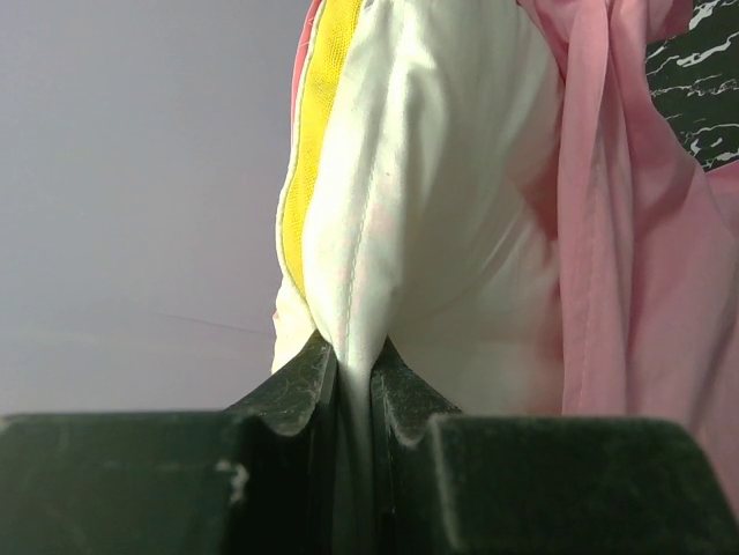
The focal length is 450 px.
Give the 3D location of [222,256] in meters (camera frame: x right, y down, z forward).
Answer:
(-0.180, -0.031, 0.585)

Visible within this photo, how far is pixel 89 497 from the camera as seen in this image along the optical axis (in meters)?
0.03

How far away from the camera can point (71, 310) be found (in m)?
0.52

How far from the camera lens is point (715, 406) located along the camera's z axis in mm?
261

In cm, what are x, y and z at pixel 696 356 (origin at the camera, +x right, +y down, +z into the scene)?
(18.1, 4.1, 24.1)

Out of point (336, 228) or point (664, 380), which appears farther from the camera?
point (664, 380)

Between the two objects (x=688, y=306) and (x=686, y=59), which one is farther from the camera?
(x=686, y=59)

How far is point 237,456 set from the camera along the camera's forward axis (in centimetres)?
3.2

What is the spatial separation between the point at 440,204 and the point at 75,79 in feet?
1.79

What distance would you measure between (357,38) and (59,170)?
49.6 centimetres

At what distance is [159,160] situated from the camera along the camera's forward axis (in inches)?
21.70

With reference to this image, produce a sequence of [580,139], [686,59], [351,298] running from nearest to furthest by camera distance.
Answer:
[351,298] → [580,139] → [686,59]

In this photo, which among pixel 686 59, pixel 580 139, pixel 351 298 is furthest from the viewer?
pixel 686 59

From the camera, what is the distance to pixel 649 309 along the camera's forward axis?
24.2 centimetres

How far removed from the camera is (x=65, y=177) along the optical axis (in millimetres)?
512

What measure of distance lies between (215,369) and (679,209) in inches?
20.43

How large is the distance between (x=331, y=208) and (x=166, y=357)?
1.652 feet

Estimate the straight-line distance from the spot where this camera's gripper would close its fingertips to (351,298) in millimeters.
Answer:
37

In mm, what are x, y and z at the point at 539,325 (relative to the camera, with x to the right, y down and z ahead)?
(82, 21, 206)

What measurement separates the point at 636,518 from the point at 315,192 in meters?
0.12

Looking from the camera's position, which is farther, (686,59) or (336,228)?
(686,59)

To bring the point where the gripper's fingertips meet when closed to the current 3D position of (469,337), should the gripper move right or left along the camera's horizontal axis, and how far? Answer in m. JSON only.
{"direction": "right", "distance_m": 0.046}

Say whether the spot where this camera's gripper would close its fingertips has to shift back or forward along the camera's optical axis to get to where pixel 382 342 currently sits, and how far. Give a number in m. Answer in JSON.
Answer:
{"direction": "back", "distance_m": 0.033}

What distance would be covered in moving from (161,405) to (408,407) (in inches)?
21.85

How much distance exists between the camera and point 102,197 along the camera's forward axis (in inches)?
20.75

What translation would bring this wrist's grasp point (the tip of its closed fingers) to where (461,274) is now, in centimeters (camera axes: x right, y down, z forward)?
(4.1, -2.1, 3.0)

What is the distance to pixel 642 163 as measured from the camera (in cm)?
25.8
